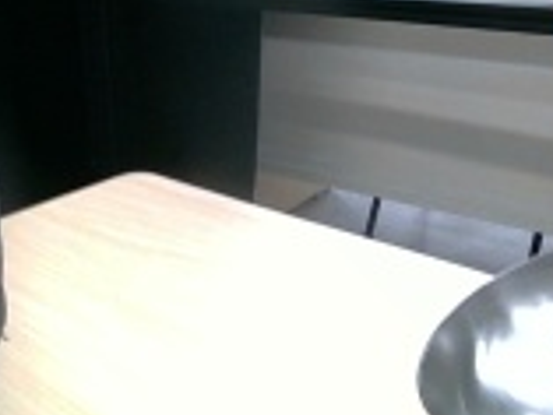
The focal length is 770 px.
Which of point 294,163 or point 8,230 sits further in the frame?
point 294,163

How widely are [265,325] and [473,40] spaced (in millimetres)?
1144

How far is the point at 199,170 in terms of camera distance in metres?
1.50

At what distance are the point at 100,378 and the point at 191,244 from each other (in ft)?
0.57

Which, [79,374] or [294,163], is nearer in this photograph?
[79,374]

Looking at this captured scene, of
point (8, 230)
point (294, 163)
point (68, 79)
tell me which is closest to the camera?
point (8, 230)

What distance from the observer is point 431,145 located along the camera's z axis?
1.60 metres

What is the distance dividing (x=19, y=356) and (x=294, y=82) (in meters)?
1.37

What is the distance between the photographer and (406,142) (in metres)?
1.63

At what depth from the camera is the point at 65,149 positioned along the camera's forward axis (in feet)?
5.32

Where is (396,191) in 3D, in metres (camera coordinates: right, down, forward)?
(0.254, -0.037, 1.682)

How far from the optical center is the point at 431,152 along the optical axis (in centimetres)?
160.5

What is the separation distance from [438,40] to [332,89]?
0.888 ft

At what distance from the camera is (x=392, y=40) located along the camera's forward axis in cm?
156.7

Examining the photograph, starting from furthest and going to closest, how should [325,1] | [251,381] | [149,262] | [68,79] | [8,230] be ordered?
[68,79] > [325,1] > [8,230] > [149,262] > [251,381]

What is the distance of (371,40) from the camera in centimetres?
159.4

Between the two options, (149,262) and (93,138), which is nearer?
(149,262)

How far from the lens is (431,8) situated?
3.671ft

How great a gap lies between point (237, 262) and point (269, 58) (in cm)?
127.6

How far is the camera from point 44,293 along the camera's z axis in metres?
0.51

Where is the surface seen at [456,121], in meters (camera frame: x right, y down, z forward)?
(0.354, -0.174, 1.551)

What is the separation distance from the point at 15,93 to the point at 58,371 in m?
1.20

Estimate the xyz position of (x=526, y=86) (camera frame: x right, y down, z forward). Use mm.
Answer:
(460, -228, 1448)
